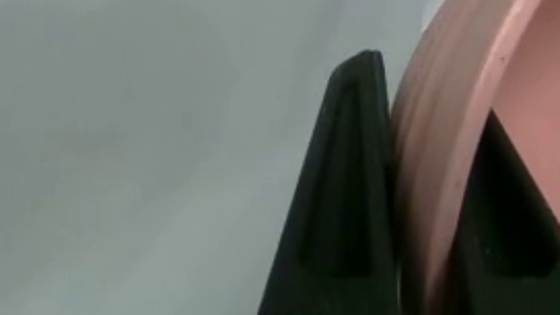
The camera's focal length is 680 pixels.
| closer one (pixel (425, 169), pixel (266, 215)) | pixel (425, 169) |
| pixel (134, 229) z distance from camera | 291 mm |
| point-to-point distance pixel (17, 141)–pixel (54, 276) | 77 mm |
| pixel (17, 141) z-depth | 213 mm |
| estimated depth of pixel (27, 301) | 268 mm |
| depth at pixel (75, 239) | 265 mm |
| line length pixel (134, 229) to pixel (425, 169) | 221 mm |
| pixel (54, 276) depth (from camera) | 271 mm |
